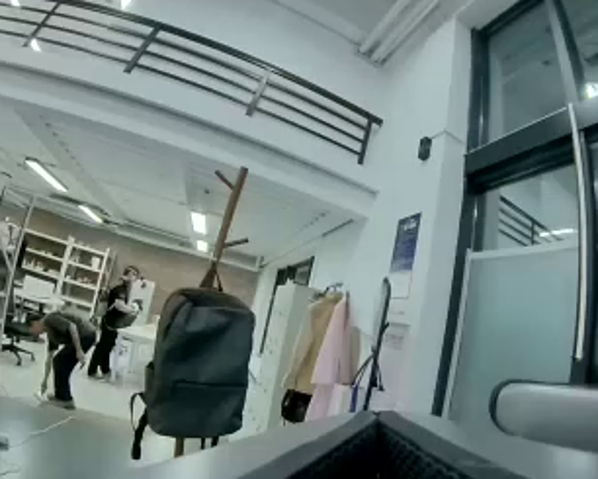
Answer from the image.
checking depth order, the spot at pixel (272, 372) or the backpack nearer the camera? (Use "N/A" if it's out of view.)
the backpack

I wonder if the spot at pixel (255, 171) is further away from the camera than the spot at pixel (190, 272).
no

